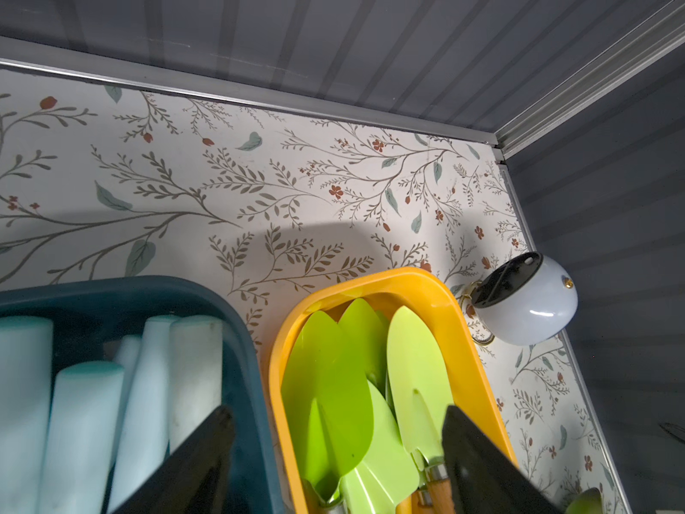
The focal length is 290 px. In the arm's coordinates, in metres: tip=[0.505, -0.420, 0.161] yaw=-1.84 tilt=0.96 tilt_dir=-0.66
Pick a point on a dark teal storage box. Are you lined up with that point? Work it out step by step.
Dark teal storage box: at (97, 311)
Spot straight below the gripper: (272, 405)
Error right in the picture ≈ -0.090 m
Error up in the picture ≈ 0.043 m
Picture right, in the arm's axes = (cos(yaw), sin(yaw)) = (cos(-1.84), sin(-1.84)) = (-0.266, -0.964)
Picture up, in the arm's axes = (-sin(yaw), cos(yaw)) = (0.964, -0.266)
Move = error right × picture right + error up × picture up = -0.090 × (-0.266, -0.964) + 0.043 × (0.964, -0.266) = (0.065, 0.075) m
Target = tip + move = (0.505, -0.420) + (0.065, 0.075) = (0.570, -0.345) m
Length of the move = √(0.065² + 0.075²) = 0.099 m
Lined up (within 0.02 m)? 0.099 ≥ 0.02, so no
